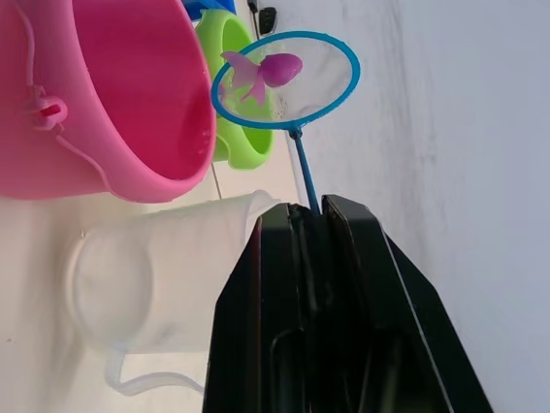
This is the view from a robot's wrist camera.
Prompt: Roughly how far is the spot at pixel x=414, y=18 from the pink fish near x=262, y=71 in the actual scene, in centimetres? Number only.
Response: 58.0

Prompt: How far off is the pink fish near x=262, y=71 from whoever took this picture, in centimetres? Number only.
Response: 19.5

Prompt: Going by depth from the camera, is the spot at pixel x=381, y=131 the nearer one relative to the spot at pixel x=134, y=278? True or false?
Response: false

